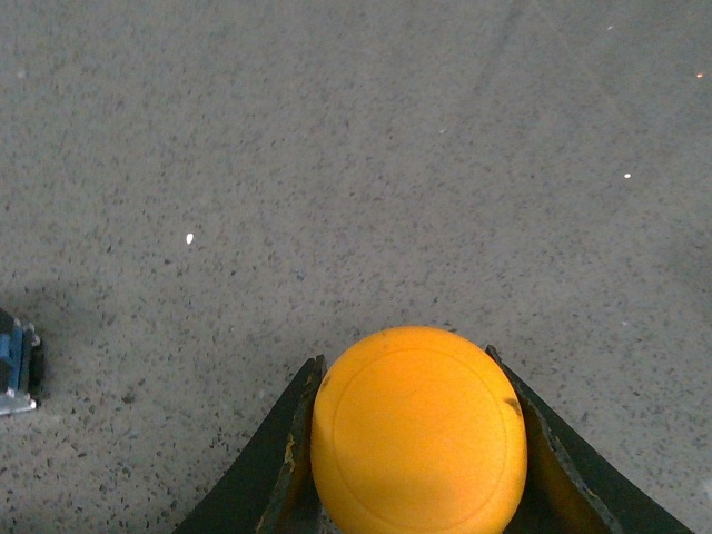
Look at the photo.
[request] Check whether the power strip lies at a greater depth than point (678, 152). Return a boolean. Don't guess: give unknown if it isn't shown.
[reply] unknown
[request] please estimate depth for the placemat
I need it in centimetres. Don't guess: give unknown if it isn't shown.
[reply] unknown
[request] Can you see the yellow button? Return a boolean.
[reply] true
